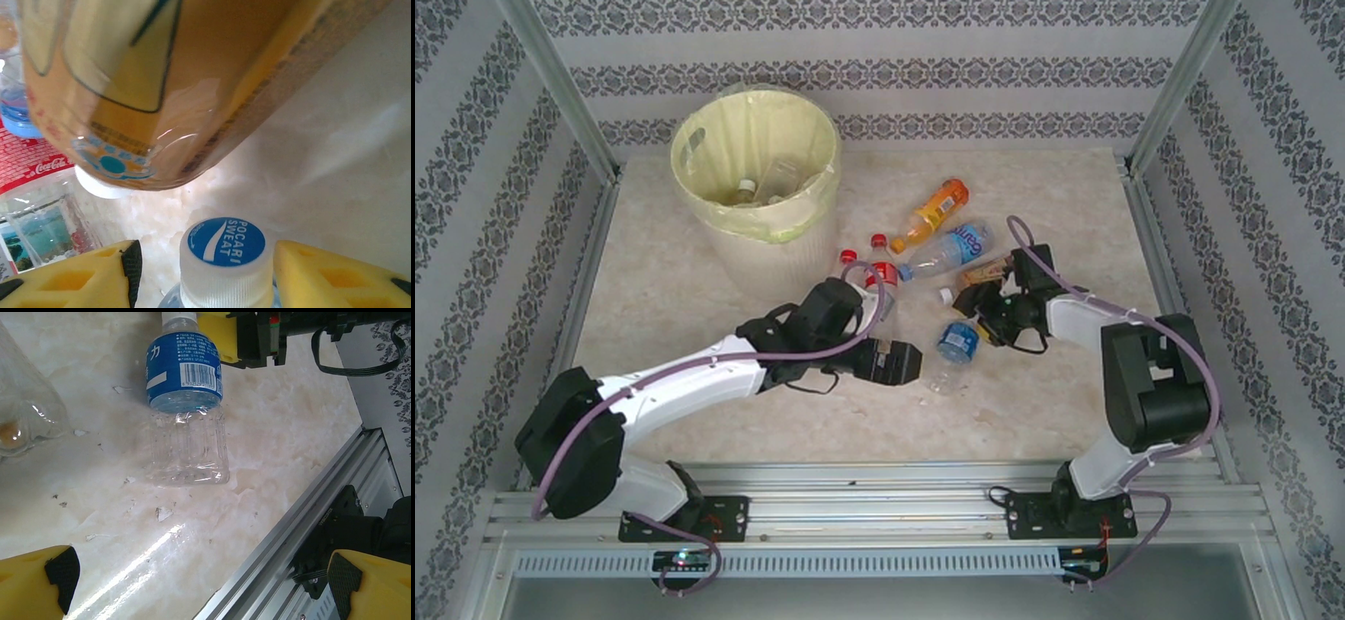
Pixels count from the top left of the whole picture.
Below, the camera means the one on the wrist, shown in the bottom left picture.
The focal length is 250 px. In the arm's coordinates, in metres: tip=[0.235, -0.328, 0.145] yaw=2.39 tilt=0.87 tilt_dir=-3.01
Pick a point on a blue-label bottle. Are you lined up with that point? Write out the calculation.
Blue-label bottle: at (186, 376)
Going straight down, the gripper lands at: (101, 534)
Gap right in the picture: about 0.034 m
Gap up in the picture: about 0.116 m
Picture right, in the arm's axes = (cos(yaw), sin(yaw)) = (cos(2.39), sin(2.39)) = (-0.731, 0.683)
Picture up, in the arm's axes = (-sin(yaw), cos(yaw)) = (-0.683, -0.731)
Move = gap right * picture right + gap up * picture up = 0.034 * (-0.731, 0.683) + 0.116 * (-0.683, -0.731) = (-0.104, -0.062) m
Goal = tip + move = (0.235, -0.328) + (-0.104, -0.062) = (0.131, -0.390) m
Distance to move = sqrt((-0.104)^2 + (-0.062)^2) = 0.121 m
Lined up (within 0.02 m)? 0.121 >= 0.02, so no
